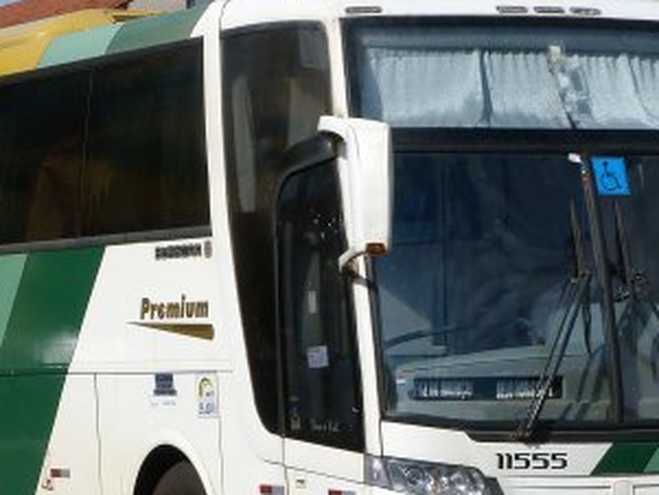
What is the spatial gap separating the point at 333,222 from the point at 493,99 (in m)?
1.02

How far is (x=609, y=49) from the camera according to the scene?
13913mm

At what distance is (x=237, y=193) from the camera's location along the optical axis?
545 inches

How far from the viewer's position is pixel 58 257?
15627mm

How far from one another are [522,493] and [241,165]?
88.2 inches

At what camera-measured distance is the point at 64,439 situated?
15703 millimetres

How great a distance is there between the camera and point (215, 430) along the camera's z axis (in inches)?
554

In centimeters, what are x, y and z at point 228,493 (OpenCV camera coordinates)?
(-50, 123, 1391)

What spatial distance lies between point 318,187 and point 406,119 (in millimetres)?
526

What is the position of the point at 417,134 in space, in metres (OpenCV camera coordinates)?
(0.41, -0.53, 13.20)

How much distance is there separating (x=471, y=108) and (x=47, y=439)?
3810mm

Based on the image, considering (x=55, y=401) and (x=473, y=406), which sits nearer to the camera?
(x=473, y=406)

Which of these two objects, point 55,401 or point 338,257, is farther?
point 55,401

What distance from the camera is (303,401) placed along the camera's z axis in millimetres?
13424

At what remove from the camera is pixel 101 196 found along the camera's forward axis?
15198 mm

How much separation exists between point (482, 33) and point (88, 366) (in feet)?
10.4

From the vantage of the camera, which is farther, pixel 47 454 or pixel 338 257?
pixel 47 454

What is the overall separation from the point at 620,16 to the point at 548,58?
0.48m

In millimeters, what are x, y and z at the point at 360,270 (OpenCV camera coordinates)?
(142, 107, 12983)

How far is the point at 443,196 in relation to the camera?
43.2ft

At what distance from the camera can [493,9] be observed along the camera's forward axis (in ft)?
45.3
